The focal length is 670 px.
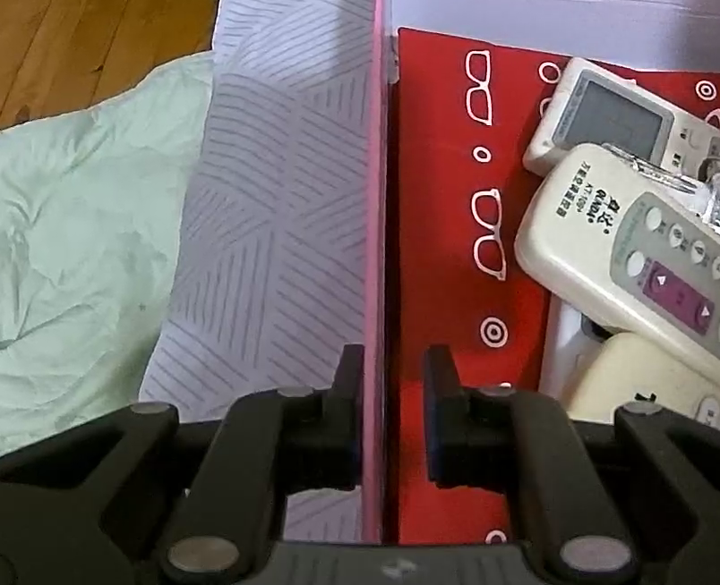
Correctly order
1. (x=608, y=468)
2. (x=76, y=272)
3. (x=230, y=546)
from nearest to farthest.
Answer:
(x=230, y=546) < (x=608, y=468) < (x=76, y=272)

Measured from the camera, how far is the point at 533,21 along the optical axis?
251 mm

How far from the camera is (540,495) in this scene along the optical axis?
78 mm

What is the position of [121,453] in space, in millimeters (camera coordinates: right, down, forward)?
(-31, 21, 81)

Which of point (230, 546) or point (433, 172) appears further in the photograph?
point (433, 172)

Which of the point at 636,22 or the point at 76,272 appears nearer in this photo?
the point at 636,22

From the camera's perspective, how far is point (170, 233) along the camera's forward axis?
2.100 feet

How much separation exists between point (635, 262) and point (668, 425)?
11.6 cm

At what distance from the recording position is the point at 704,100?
0.253m

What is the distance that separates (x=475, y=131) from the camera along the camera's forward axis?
23.7cm

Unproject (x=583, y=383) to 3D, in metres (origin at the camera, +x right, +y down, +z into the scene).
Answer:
(0.062, 0.026, 0.179)

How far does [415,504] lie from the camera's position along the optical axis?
17.9 cm

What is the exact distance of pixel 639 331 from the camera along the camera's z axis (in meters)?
0.185

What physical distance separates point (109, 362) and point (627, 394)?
51.6 centimetres

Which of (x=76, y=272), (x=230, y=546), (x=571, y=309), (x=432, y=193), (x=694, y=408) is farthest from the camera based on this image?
(x=76, y=272)

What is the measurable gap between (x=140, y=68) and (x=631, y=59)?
25.90 inches

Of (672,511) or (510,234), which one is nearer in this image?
(672,511)

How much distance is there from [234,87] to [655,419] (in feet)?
0.823

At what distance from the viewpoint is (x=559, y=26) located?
0.252m

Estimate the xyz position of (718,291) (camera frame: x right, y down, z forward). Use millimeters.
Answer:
(115, 2, 195)

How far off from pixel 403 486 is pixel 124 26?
0.799 meters

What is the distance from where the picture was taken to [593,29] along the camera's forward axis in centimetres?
25.1

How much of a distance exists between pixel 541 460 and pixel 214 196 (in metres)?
0.200
